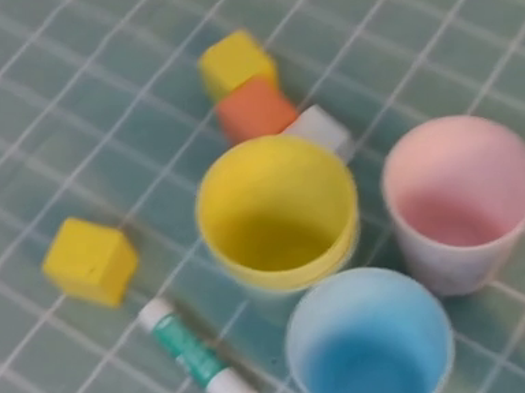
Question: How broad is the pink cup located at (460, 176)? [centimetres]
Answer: 8.1 cm

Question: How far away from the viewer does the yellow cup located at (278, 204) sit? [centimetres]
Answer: 45.6 cm

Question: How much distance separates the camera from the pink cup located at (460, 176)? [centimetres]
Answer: 46.6 cm

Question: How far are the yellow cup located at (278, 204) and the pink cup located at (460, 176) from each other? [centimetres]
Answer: 10.4 cm

